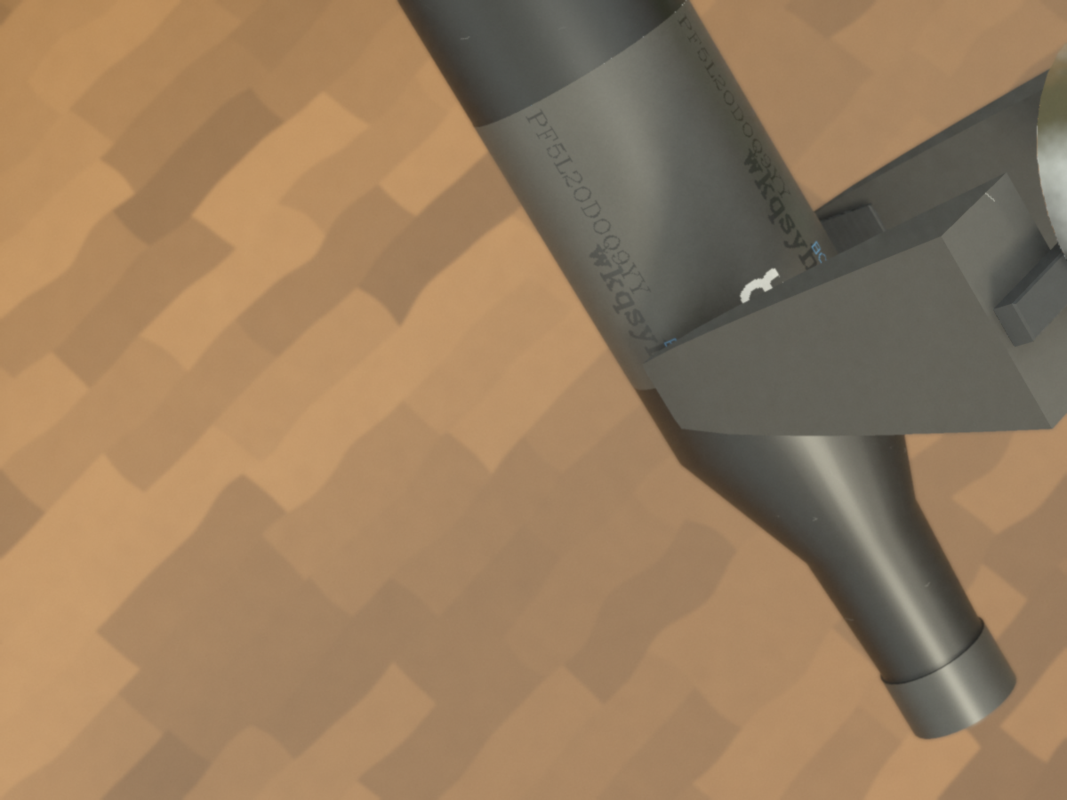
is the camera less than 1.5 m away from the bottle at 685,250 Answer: yes
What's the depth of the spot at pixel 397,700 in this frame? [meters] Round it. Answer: 1.8 m
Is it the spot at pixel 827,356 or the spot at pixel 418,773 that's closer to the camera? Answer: the spot at pixel 827,356
